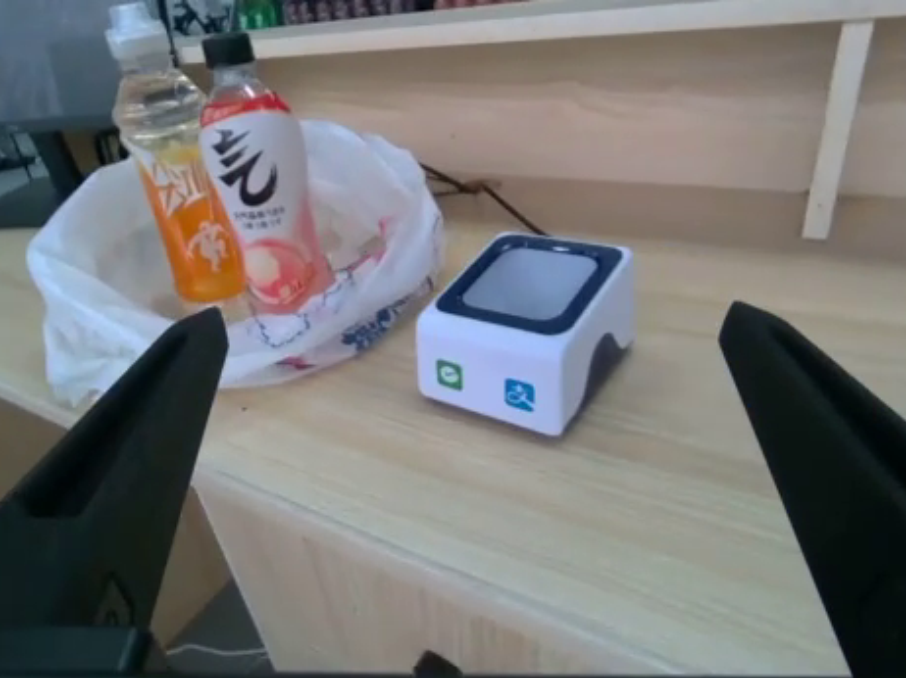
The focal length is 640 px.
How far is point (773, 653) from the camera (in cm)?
25.1
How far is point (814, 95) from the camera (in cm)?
54.6
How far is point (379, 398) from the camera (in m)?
0.414
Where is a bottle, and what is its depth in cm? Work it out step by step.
Pixel: (251, 134)
Edges: (212, 183), (306, 163)
Apparent size = sqrt((306 - 212)^2 + (183 - 163)^2) = 96 px
True size ≈ 6.3 cm
Depth = focal length * true size / apparent size = 640 * 6.3 / 96 = 42.0 cm
